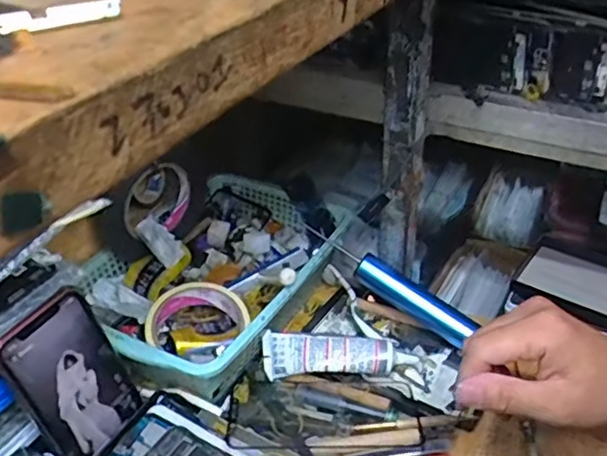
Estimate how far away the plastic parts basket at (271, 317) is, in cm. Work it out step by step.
Endpoints: (281, 192), (127, 370)
Physical size ~ 24.0 cm
Apparent size = sqrt((281 - 127)**2 + (370 - 192)**2) = 235 px
Focal length ~ 600 px
Depth = focal length * physical size / apparent size = 600 * 24.0 / 235 = 61.3 cm
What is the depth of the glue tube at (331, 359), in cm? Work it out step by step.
Endpoints: (263, 365), (418, 357)
Physical size ~ 14.1 cm
Apparent size = sqrt((418 - 263)**2 + (365 - 357)**2) = 155 px
Depth = focal length * physical size / apparent size = 600 * 14.1 / 155 = 54.6 cm
